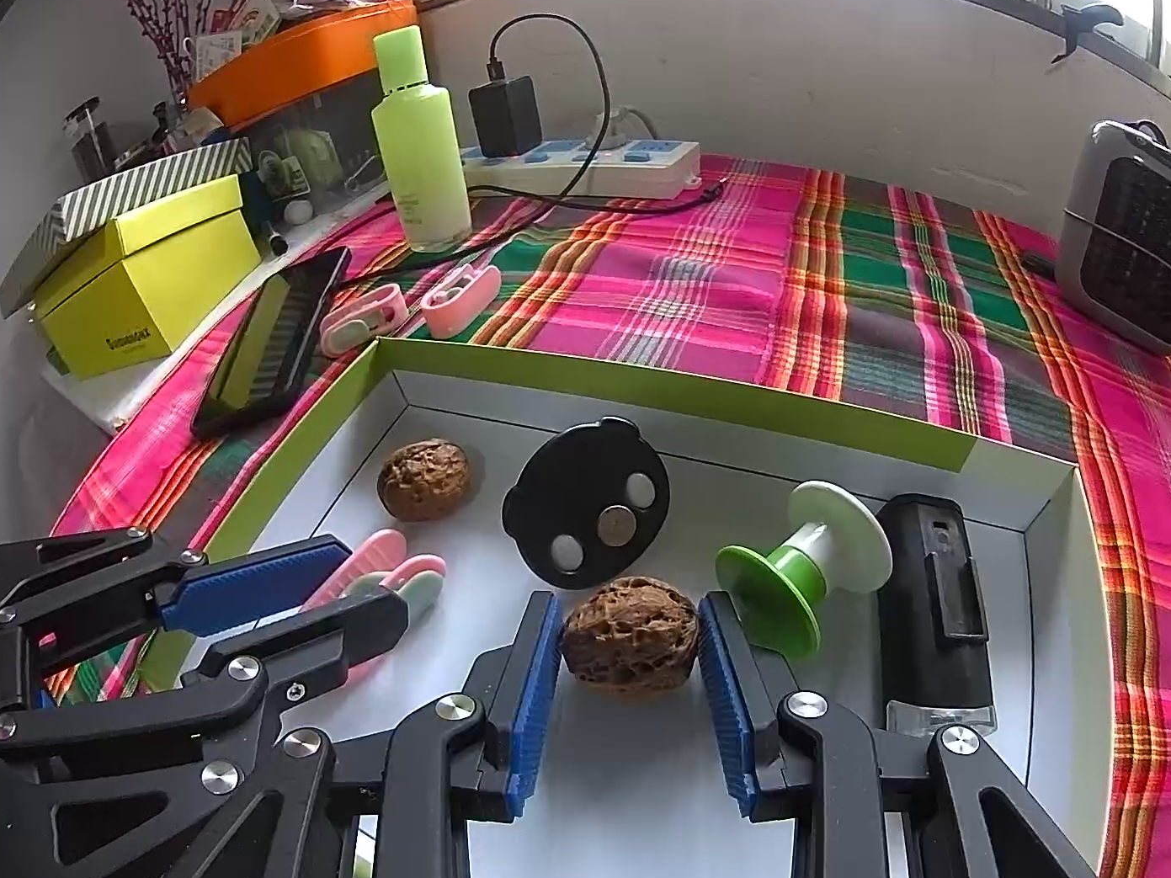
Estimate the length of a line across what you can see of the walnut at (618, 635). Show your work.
True size ≈ 2.9 cm
Edge pixels: (563, 635), (697, 635)
Size in the image = 697 - 563 = 134 px
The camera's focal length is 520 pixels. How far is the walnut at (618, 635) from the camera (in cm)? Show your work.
Depth = focal length · true size / size in the image = 520 · 2.9 / 134 = 11.3 cm
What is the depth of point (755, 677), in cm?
8.5
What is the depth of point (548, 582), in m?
0.13
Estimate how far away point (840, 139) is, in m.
0.38
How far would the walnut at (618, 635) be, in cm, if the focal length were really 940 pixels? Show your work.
Depth = focal length · true size / size in the image = 940 · 2.9 / 134 = 20.3 cm
